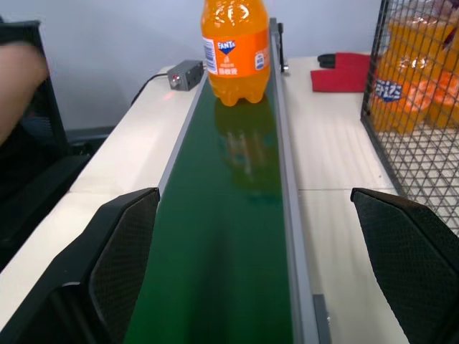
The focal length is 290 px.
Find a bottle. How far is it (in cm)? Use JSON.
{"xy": [234, 25], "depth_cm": 25.3}
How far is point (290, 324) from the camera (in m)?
0.121
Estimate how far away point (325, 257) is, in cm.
22.1
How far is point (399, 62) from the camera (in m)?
0.290
